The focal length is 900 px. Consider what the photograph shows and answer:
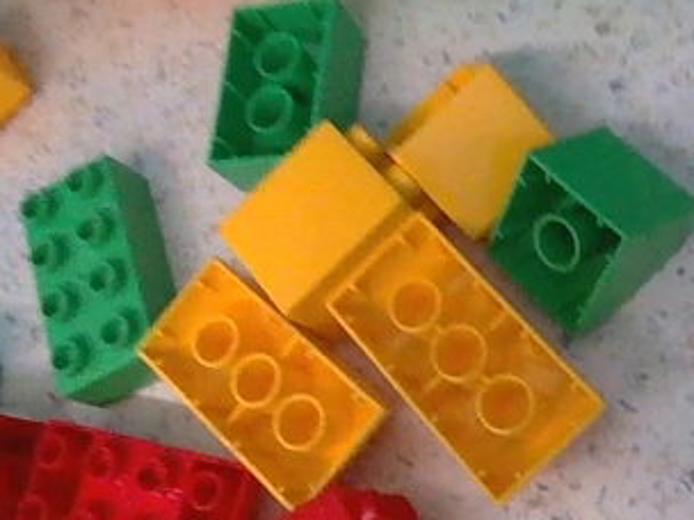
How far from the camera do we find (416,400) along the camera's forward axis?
7.79 inches

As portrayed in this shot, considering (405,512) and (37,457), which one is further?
(37,457)

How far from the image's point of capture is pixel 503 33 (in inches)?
9.57

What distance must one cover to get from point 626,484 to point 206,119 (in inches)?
6.40

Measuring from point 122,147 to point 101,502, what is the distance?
0.371 feet

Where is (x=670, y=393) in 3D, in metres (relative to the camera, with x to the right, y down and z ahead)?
(0.073, 0.030, 0.196)

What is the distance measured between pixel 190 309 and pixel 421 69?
9.1 cm

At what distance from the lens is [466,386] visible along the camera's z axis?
0.196 m

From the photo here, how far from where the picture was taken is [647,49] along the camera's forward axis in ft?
0.735

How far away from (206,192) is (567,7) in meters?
0.115

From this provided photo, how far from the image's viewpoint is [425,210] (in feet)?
0.710

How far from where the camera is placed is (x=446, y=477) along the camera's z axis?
0.212 m

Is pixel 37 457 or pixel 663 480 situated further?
pixel 37 457

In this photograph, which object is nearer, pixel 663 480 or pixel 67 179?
pixel 663 480

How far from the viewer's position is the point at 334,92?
0.787 ft

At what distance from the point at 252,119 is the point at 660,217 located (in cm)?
11.1

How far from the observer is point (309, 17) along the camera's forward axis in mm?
249

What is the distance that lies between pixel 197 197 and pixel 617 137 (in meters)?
0.124

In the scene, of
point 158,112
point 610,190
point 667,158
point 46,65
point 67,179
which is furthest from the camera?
point 46,65

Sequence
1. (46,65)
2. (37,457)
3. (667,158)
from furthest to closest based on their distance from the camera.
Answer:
(46,65)
(37,457)
(667,158)

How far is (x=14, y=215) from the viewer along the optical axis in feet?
0.980

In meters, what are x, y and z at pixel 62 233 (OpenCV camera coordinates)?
(-0.079, -0.007, 0.261)

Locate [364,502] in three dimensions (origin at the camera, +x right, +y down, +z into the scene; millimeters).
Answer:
(4, 52, 192)
